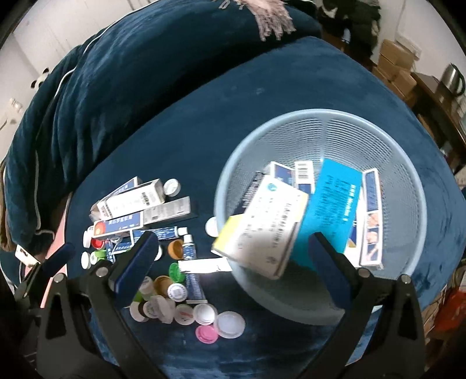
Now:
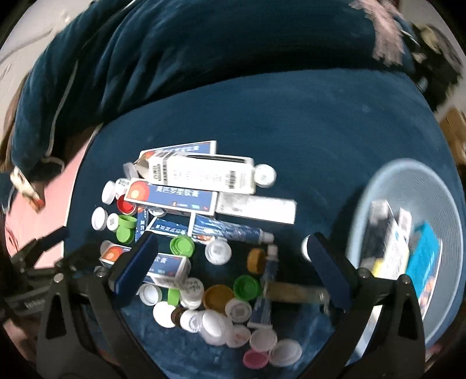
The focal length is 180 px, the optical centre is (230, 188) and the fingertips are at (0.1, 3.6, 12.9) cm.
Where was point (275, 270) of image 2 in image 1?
[193, 252]
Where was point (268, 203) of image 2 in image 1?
[172, 205]
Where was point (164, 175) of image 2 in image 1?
[109, 211]
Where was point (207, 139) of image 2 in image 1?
[132, 177]
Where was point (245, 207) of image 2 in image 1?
[159, 214]
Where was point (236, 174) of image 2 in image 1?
[146, 193]
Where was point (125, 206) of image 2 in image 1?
[97, 244]
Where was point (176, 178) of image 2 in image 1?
[115, 211]
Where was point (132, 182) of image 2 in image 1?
[95, 224]
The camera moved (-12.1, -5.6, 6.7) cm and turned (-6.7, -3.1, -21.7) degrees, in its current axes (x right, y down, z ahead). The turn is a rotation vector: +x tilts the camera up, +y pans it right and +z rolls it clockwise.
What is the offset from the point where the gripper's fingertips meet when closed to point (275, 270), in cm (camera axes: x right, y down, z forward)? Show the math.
Match in image 1: (193, 252)
Lens distortion: too large to triangulate
Estimated depth ≈ 18.7 cm
Right of the camera ≈ 5.2 cm
Down from the camera ≈ 9.5 cm
From the fingertips = (right, down, depth) - fingertips = (5.2, 9.5, 18.7) - (0.1, 3.6, 12.9) = (5.1, 5.9, 5.8) cm
Would the fingertips close on that exact spot? no
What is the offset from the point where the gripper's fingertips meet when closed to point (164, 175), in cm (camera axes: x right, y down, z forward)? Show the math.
Match in image 1: (109, 211)
Lens distortion: too large to triangulate
Estimated depth ≈ 22.6 cm
Right of the camera ≈ -8.7 cm
Down from the camera ≈ -1.7 cm
From the fingertips = (right, down, depth) - fingertips = (-8.7, -1.7, 22.6) - (0.1, 3.6, 12.9) = (-8.8, -5.3, 9.7) cm
Would the fingertips close on that exact spot? no
